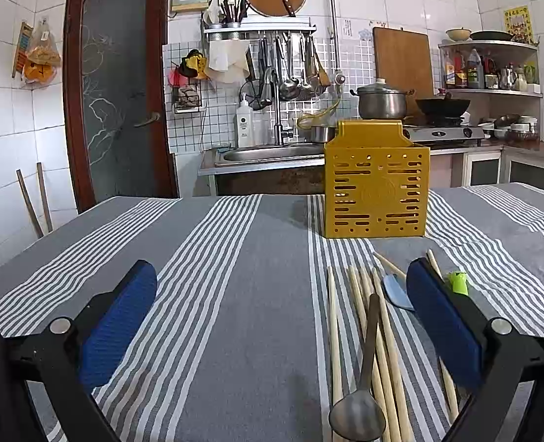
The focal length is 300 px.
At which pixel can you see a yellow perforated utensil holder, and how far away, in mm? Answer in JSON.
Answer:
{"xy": [376, 182], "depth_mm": 395}

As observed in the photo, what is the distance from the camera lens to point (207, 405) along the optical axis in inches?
7.00

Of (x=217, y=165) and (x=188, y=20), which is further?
(x=188, y=20)

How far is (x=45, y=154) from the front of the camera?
139.7 cm

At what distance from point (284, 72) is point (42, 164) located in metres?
1.512

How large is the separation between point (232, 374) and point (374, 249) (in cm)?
24.9

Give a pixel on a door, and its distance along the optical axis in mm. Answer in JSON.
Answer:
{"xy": [118, 86], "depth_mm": 1382}

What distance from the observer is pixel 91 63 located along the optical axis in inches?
51.37

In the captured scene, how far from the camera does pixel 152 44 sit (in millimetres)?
1323

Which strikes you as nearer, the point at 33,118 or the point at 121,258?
the point at 121,258

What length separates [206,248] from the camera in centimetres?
41.4

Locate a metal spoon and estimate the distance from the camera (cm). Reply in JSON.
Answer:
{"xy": [357, 408], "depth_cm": 16.6}

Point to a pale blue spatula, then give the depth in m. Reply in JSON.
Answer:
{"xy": [398, 293], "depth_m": 0.279}

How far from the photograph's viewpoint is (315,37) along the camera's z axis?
1440 millimetres

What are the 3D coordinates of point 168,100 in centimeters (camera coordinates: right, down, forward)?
(-55.4, -62.2, 144.7)

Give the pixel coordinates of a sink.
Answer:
(270, 152)

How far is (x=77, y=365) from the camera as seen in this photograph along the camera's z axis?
0.060 meters

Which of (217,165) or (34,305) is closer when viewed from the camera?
(34,305)

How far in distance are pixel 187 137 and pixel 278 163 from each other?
71.1cm

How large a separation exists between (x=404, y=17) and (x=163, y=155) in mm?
1711

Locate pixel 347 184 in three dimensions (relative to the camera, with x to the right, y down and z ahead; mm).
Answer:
(102, -49, 403)

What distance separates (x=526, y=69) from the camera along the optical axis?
4.132 feet
